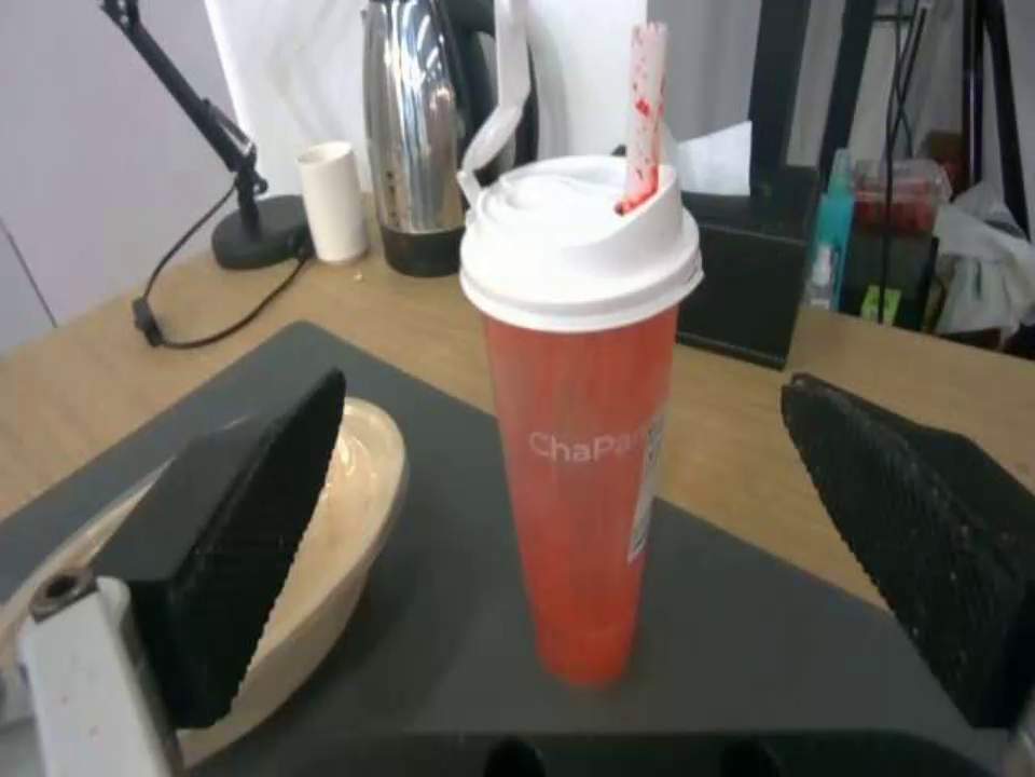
1. the cup at pixel 332,195, width
Approximately 6.6cm.
2. Find the distance between the black tissue box at pixel 756,239 and the camera.
Roughly 42.1cm.
3. which is deeper the shallow beige bowl at pixel 361,498 or the cup at pixel 332,195
Looks like the cup.
4. Please compute the straight-line distance between the shallow beige bowl at pixel 361,498 and the cup at pixel 332,195.
approx 39.1cm
